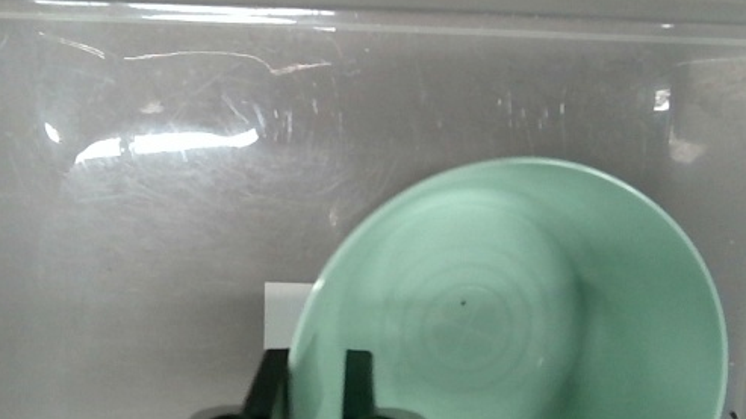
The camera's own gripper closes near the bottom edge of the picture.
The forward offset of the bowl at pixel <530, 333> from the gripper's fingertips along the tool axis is 0.042 m.
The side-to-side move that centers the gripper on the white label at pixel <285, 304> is 0.013 m left.
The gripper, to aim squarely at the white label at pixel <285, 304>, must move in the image up.
